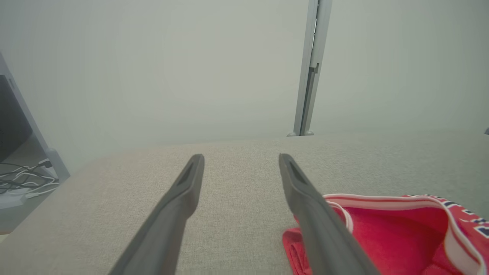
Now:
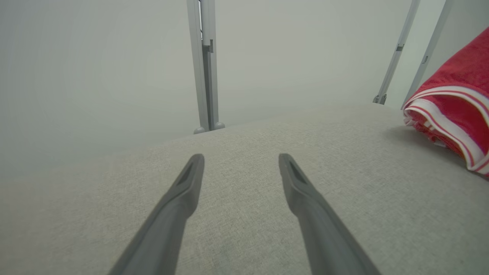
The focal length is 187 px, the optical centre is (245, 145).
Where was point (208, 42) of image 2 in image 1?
[314, 65]
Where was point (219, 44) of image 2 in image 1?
[324, 66]
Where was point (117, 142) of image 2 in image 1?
[233, 134]
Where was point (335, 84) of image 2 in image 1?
[436, 108]
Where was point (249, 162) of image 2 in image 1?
[350, 158]
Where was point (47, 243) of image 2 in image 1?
[237, 174]
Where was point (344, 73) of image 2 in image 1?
[448, 98]
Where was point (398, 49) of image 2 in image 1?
out of view
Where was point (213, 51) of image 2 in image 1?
[317, 72]
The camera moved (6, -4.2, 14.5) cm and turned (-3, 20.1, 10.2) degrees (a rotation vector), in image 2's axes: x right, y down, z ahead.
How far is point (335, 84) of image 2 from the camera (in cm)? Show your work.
In image 1: (436, 108)
Lens distortion: too large to triangulate
Depth ≈ 83.5 cm
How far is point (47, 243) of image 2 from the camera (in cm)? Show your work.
In image 1: (237, 174)
Lens distortion: too large to triangulate
Depth ≈ 15.3 cm
